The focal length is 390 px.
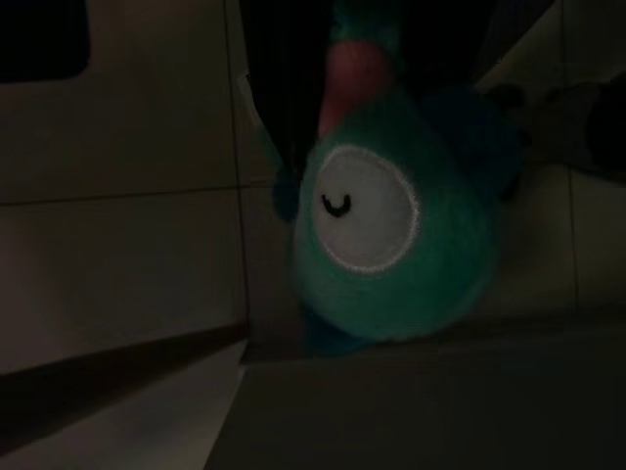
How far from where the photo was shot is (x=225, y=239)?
0.67 meters

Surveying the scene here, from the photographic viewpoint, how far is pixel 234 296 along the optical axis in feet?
2.22

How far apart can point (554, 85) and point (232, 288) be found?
64.3 cm

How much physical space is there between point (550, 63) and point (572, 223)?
272 millimetres

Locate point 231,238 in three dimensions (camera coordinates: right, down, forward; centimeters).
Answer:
(-14.4, -0.5, 67.3)

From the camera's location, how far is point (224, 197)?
0.67m

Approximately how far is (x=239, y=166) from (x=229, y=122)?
0.251 ft

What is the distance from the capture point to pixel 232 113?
658 millimetres

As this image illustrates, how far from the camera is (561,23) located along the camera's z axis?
63.2cm

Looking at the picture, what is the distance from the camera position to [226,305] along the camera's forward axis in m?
0.68

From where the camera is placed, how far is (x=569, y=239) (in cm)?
66.6

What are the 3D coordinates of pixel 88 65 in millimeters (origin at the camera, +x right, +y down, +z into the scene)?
(-390, -303, 661)

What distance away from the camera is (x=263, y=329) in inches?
26.53
